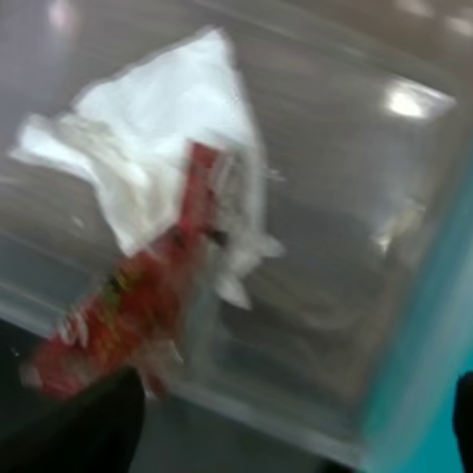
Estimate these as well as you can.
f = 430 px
Looking down the gripper's axis, the fingertips are behind the white napkin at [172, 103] by 16.2 cm.
The arm's lateral step to align the jaws with the white napkin is 6.8 cm left.
